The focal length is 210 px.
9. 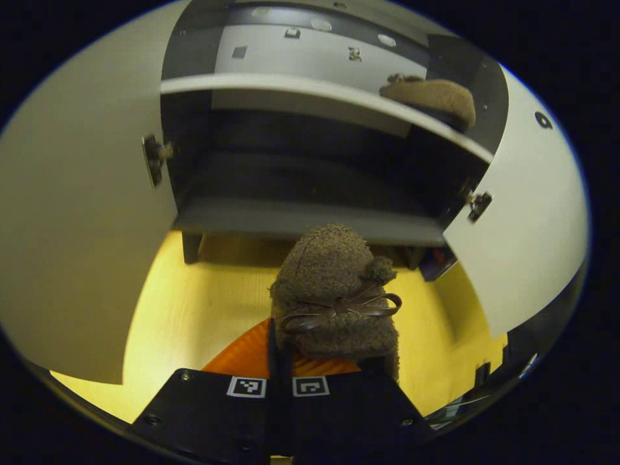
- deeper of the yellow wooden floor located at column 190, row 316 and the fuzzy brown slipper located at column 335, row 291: The yellow wooden floor
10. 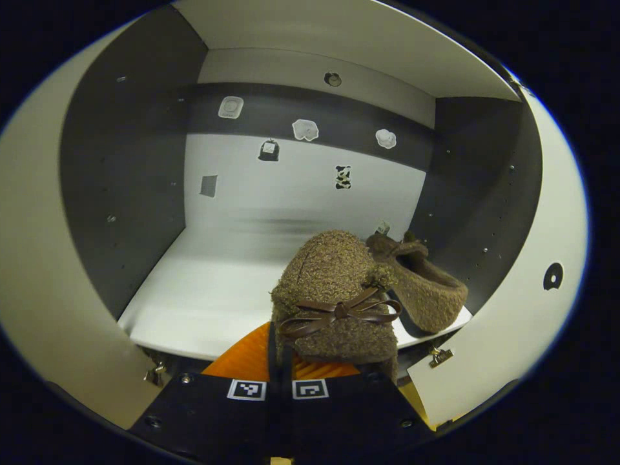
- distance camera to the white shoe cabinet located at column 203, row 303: 21.3 cm
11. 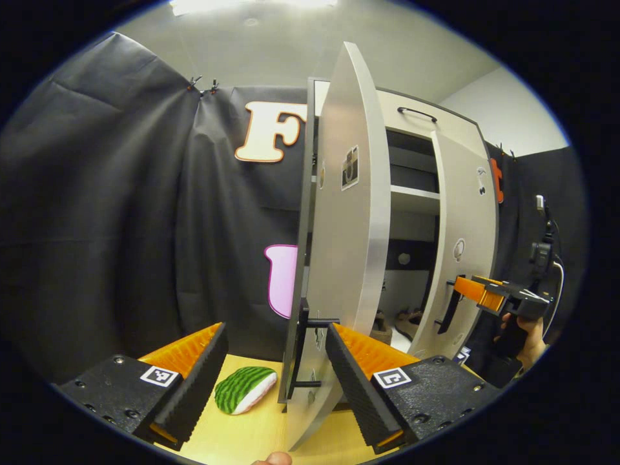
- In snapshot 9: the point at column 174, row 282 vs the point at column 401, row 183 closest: The point at column 174, row 282
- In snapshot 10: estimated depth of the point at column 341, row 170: 35.7 cm
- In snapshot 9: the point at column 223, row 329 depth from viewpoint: 26.0 cm
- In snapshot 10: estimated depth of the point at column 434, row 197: 37.6 cm
